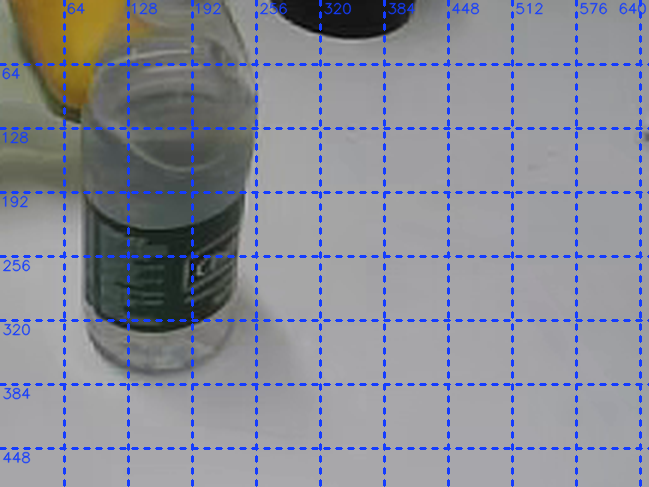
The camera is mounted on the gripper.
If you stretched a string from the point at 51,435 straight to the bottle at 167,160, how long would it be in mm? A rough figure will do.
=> My estimate is 113 mm.
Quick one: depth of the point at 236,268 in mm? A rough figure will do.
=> The camera is 460 mm from the point at 236,268.
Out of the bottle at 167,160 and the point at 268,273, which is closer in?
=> The bottle at 167,160 is closer.
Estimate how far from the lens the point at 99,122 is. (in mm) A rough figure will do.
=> It's 393 mm away.
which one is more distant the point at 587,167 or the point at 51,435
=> The more distant is the point at 587,167.
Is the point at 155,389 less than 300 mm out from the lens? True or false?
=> False.
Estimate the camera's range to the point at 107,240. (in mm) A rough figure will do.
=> The point at 107,240 sits about 417 mm away.
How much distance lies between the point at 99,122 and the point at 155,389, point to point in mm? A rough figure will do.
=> Just about 111 mm.
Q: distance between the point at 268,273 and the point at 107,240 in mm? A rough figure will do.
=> That's roughly 105 mm.
